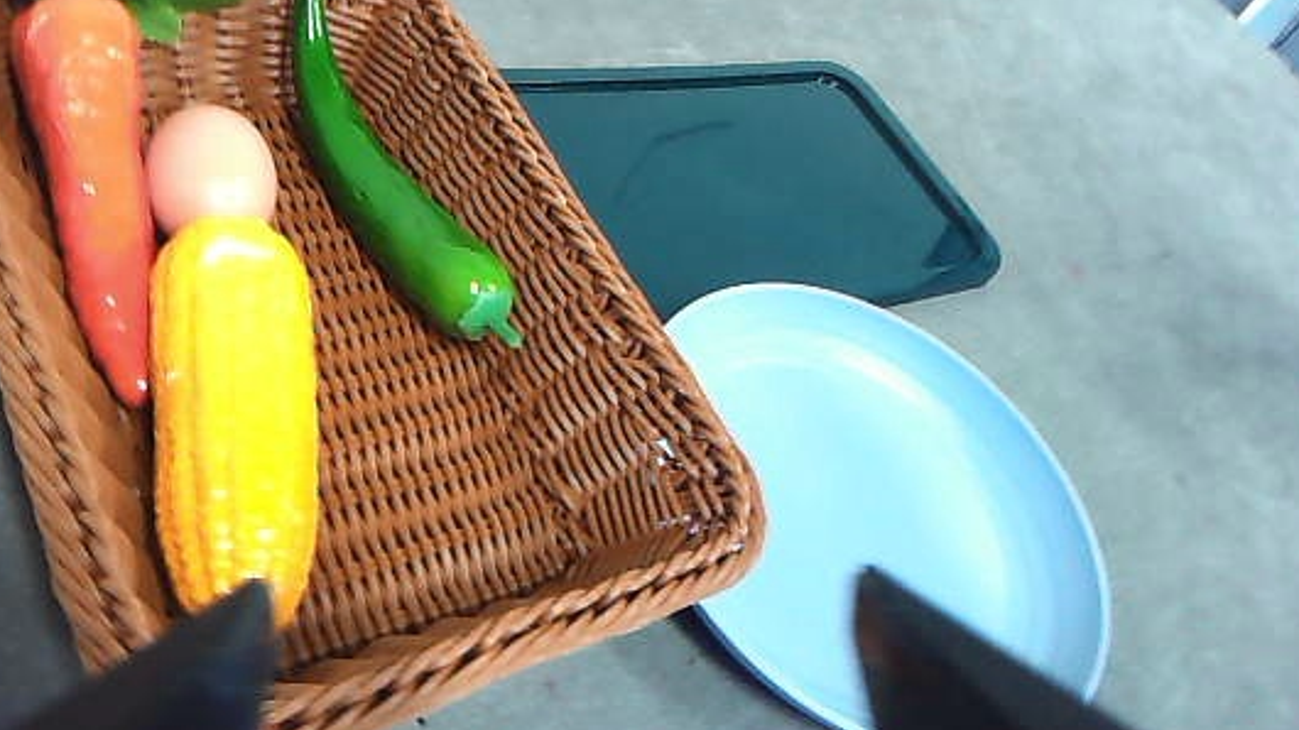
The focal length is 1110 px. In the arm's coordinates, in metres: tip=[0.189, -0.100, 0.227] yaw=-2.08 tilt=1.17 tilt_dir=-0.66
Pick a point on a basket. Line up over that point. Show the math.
Basket: pixel (574, 481)
Going straight down, the gripper lands: below the picture
Error right in the picture ≈ 0.063 m
Error up in the picture ≈ 0.166 m
Picture right, in the arm's axes = (cos(yaw), sin(yaw)) = (cos(-2.08), sin(-2.08)) = (-0.487, -0.873)
Picture up, in the arm's axes = (-sin(yaw), cos(yaw)) = (0.873, -0.487)
Move = error right * picture right + error up * picture up = 0.063 * (-0.487, -0.873) + 0.166 * (0.873, -0.487) = (0.114, -0.136) m
Target = tip + move = (0.189, -0.100) + (0.114, -0.136) = (0.303, -0.236) m
Distance to move = sqrt(0.114^2 + (-0.136)^2) = 0.177 m
Already lined up (within 0.02 m)? 0.177 >= 0.02, so no
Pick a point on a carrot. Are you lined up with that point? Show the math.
Carrot: pixel (91, 177)
Going straight down, the gripper lands: below the picture
Error right in the picture ≈ -0.108 m
Error up in the picture ≈ 0.214 m
Picture right, in the arm's axes = (cos(yaw), sin(yaw)) = (cos(-2.08), sin(-2.08)) = (-0.487, -0.873)
Picture up, in the arm's axes = (-sin(yaw), cos(yaw)) = (0.873, -0.487)
Move = error right * picture right + error up * picture up = -0.108 * (-0.487, -0.873) + 0.214 * (0.873, -0.487) = (0.239, -0.010) m
Target = tip + move = (0.189, -0.100) + (0.239, -0.010) = (0.428, -0.110) m
Distance to move = sqrt(0.239^2 + (-0.010)^2) = 0.239 m
Lined up (within 0.02 m)? 0.239 >= 0.02, so no
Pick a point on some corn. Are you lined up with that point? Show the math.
Corn: pixel (234, 407)
Going straight down, the gripper lands: below the picture
Error right in the picture ≈ -0.049 m
Error up in the picture ≈ 0.135 m
Picture right, in the arm's axes = (cos(yaw), sin(yaw)) = (cos(-2.08), sin(-2.08)) = (-0.487, -0.873)
Picture up, in the arm's axes = (-sin(yaw), cos(yaw)) = (0.873, -0.487)
Move = error right * picture right + error up * picture up = -0.049 * (-0.487, -0.873) + 0.135 * (0.873, -0.487) = (0.142, -0.023) m
Target = tip + move = (0.189, -0.100) + (0.142, -0.023) = (0.331, -0.123) m
Distance to move = sqrt(0.142^2 + (-0.023)^2) = 0.144 m
Lined up (within 0.02 m)? 0.144 >= 0.02, so no
